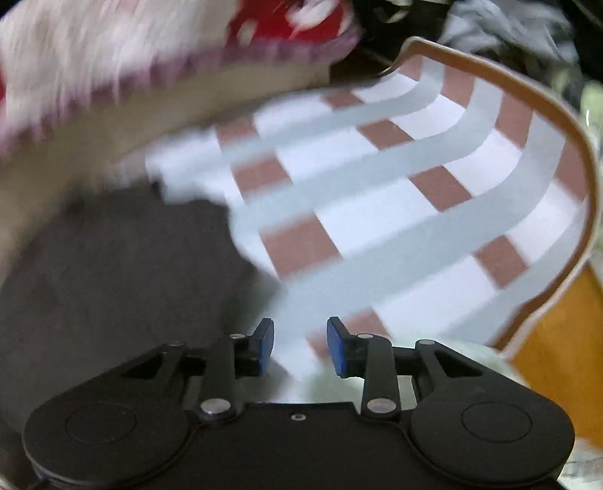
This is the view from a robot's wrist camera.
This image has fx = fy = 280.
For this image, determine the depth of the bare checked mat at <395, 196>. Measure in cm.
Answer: Roughly 31.4 cm.
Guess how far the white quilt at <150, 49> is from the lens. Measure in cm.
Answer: Roughly 28.0 cm.
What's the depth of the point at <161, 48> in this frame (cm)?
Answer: Roughly 28.4 cm.
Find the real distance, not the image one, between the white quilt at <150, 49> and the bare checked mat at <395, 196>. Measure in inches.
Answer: Roughly 15.9 in.
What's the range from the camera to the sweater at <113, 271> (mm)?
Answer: Roughly 305 mm.
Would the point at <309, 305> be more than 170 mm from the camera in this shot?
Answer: Yes.
